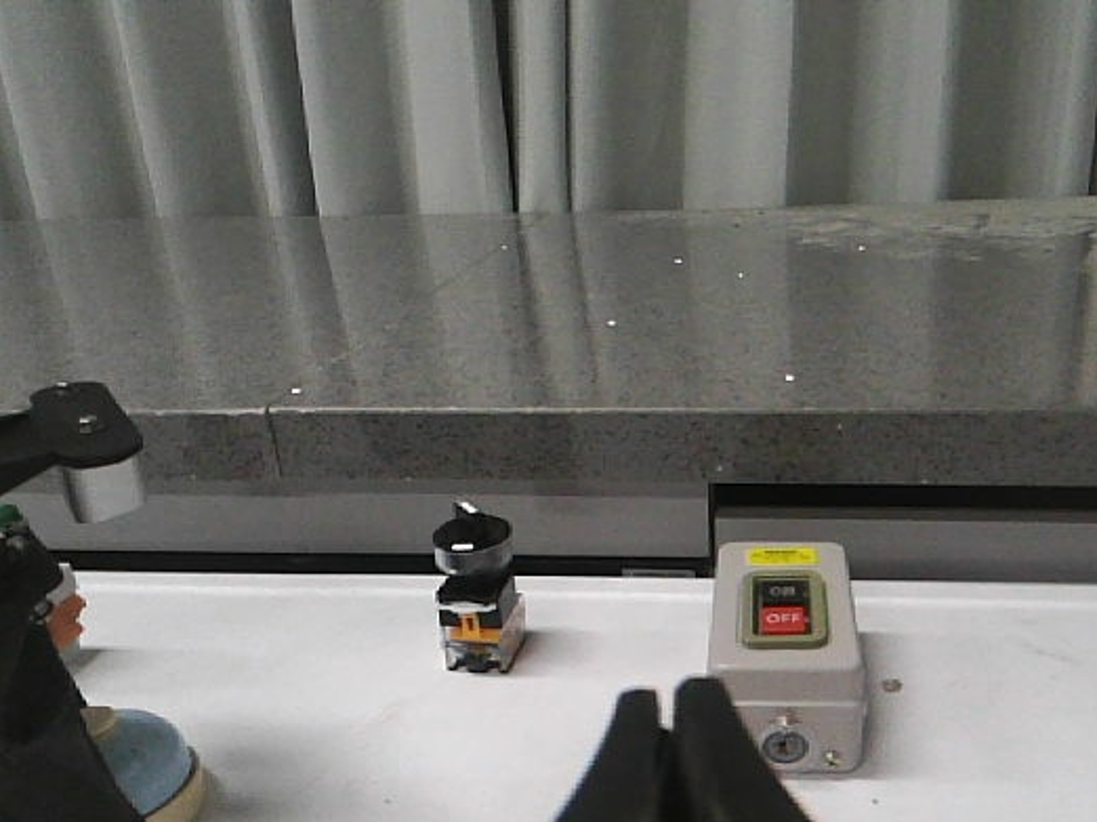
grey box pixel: column 789, row 680
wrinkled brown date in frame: false
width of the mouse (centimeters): can't see any mouse
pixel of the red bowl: not found
